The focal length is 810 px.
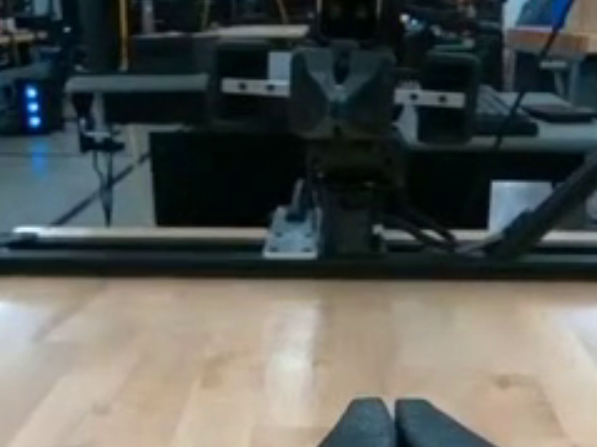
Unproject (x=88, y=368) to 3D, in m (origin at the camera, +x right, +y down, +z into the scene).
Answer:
(-0.147, 0.102, 0.562)

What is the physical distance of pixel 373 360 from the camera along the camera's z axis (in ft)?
1.86

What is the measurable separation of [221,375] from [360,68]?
0.23 metres

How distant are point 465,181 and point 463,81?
471mm

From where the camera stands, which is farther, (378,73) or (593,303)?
(593,303)

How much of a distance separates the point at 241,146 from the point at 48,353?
793 mm

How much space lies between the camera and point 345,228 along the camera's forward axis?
757mm

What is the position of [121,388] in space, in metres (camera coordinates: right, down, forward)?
(-0.117, 0.109, 0.530)

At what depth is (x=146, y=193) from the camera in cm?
148.0

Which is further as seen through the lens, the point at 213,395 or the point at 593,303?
the point at 593,303

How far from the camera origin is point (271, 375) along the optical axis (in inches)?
21.45

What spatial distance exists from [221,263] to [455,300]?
22.1 centimetres

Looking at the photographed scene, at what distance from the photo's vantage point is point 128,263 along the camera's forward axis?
76.9 centimetres

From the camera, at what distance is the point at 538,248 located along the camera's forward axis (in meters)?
0.79

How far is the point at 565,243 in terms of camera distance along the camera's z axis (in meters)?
0.79

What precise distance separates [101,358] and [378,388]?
0.20 m

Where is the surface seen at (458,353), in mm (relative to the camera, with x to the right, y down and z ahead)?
(116, 95, 580)

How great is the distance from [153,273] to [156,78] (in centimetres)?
52.9

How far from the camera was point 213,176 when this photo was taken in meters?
1.38

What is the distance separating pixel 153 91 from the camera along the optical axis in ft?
3.96
